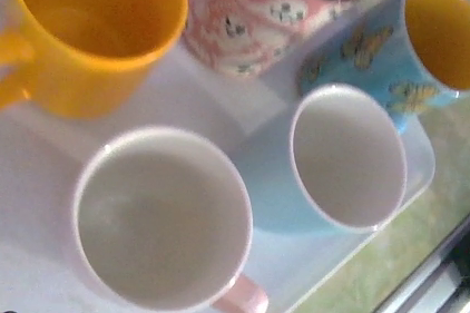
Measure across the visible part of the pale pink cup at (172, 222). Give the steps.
Actual span ≈ 7.8 cm
Endpoints: (163, 312), (183, 130)
Span in pixels = sqrt((183 - 163)^2 + (312 - 130)^2) = 183 px
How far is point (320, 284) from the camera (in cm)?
32.8
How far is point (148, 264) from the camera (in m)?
0.27
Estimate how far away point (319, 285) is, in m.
0.33
